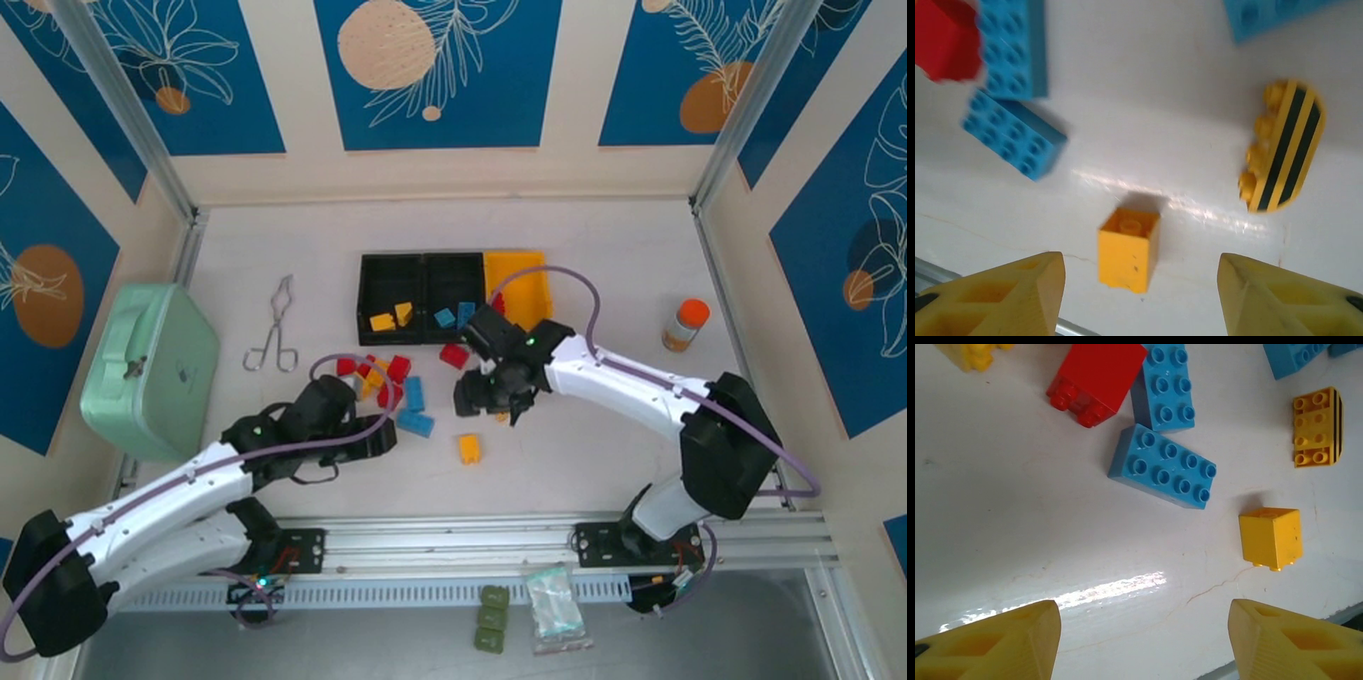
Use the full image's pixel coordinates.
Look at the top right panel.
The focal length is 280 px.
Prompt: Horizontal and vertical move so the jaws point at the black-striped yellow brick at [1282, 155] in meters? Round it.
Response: 0.06 meters to the right, then 0.02 meters up.

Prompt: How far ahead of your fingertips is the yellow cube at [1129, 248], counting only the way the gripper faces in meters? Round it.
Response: 0.05 meters.

